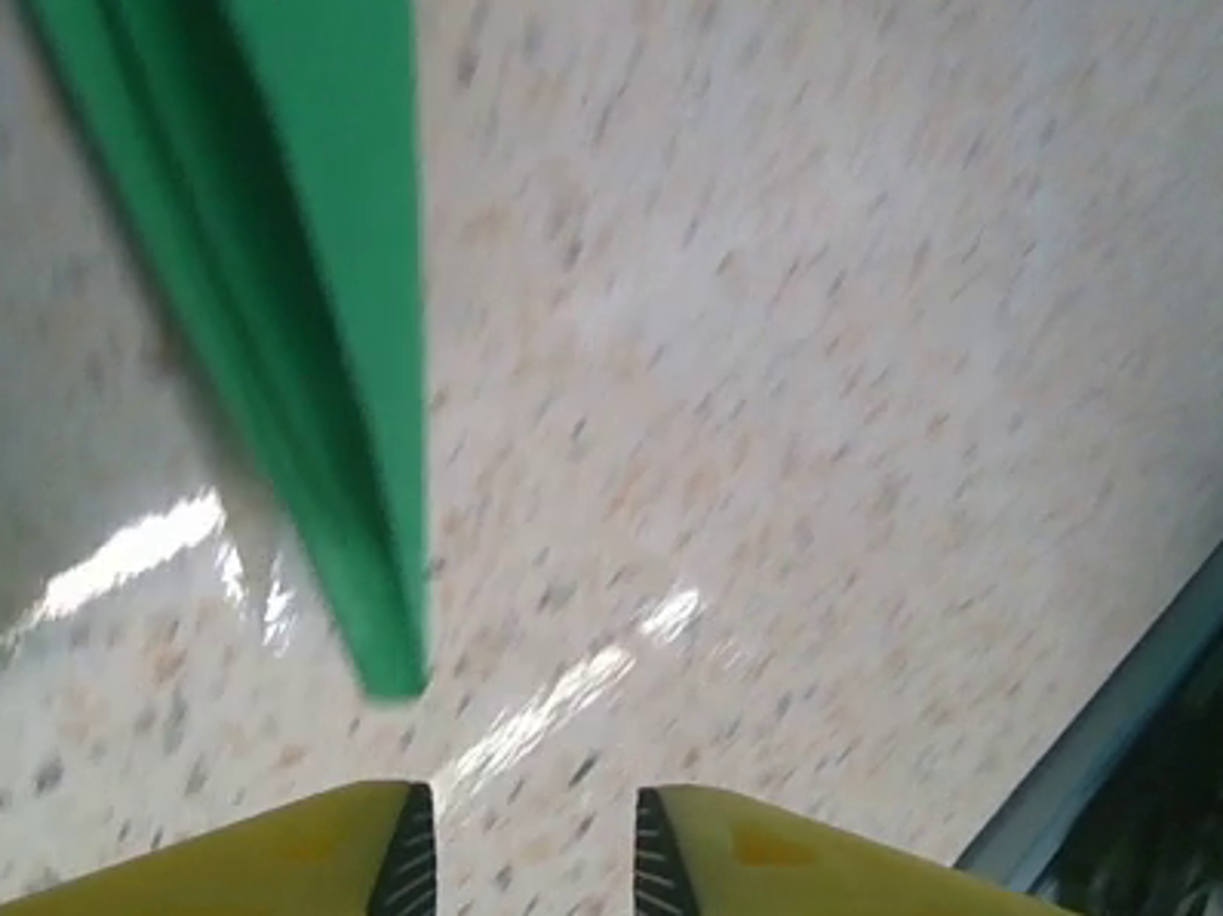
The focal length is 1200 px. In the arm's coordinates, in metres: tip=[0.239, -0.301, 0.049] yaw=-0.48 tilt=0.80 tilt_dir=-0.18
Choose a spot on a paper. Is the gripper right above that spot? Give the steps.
Paper: at (275, 124)
Going straight down, the gripper lands at: (240, 652)
Error right in the image ≈ 0.005 m
Error up in the image ≈ 0.053 m
Image right, in the arm's axes = (cos(yaw), sin(yaw)) = (cos(-0.48), sin(-0.48)) = (0.887, -0.462)
Image up, in the arm's axes = (-sin(yaw), cos(yaw)) = (0.462, 0.887)
Move = error right * image right + error up * image up = 0.005 * (0.887, -0.462) + 0.053 * (0.462, 0.887) = (0.029, 0.045) m
New position = tip + move = (0.239, -0.301) + (0.029, 0.045) = (0.268, -0.256) m
Length of the move = sqrt(0.029^2 + 0.045^2) = 0.054 m
Lined up (within 0.02 m)? 0.054 >= 0.02, so no
